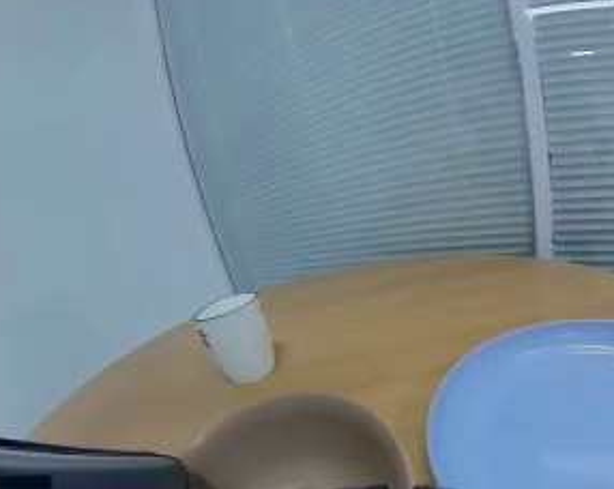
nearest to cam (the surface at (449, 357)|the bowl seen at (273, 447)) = the bowl seen at (273, 447)
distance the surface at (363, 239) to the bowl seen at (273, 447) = 72 cm
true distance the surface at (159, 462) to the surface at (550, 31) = 76 cm
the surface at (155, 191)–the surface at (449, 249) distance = 89 cm
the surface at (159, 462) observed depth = 13 cm
